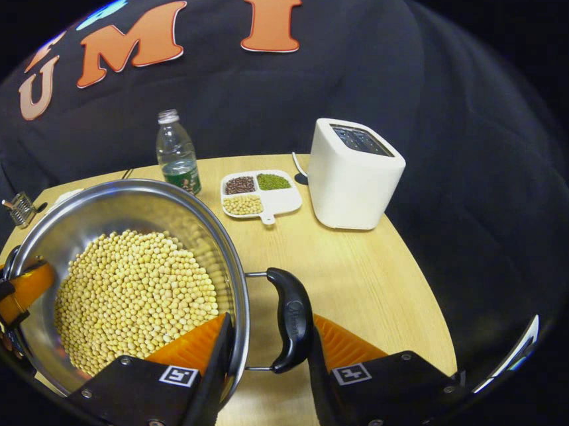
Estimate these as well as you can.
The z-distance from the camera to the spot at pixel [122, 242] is 175 mm.
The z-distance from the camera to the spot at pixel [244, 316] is 106 mm.
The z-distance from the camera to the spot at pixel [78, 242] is 155 mm.
